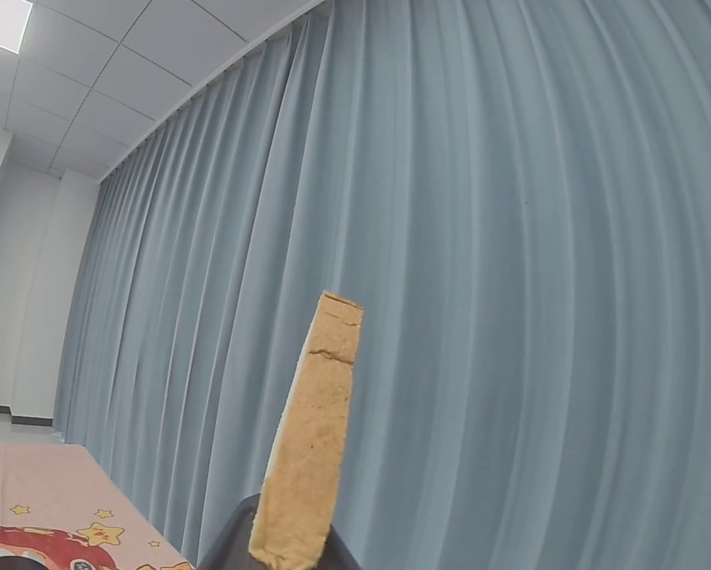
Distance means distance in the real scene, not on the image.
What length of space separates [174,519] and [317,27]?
2.32 m

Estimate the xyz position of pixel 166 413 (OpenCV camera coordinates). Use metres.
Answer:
(-0.800, 0.549, 1.267)

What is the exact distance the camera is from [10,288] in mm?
2469

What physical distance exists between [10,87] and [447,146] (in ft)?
10.44

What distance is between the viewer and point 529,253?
2.367 feet

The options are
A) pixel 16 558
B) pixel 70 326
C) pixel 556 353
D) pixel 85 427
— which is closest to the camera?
pixel 16 558

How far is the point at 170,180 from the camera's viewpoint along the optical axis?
1948mm

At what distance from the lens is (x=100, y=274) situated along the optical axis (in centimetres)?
237.3

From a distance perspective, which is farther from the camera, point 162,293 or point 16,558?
point 162,293

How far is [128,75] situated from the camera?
6.266ft

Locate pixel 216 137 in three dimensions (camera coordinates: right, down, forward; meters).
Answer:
(-0.739, -0.837, 1.751)

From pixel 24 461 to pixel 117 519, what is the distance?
0.35 m

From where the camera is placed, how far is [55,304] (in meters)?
2.72

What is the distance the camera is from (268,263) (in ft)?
3.87

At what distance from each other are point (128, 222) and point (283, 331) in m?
1.97

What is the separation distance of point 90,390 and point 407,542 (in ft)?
7.60

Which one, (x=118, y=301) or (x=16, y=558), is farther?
(x=118, y=301)

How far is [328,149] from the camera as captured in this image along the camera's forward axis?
120.0 centimetres

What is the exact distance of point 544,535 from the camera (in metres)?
0.52

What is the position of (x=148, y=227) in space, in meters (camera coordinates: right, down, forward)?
(-1.304, -0.398, 1.953)

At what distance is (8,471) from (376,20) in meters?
1.87

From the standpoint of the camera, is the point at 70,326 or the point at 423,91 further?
the point at 70,326

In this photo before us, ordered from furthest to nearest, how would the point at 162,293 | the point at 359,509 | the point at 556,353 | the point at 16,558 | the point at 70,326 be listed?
the point at 70,326
the point at 162,293
the point at 359,509
the point at 556,353
the point at 16,558
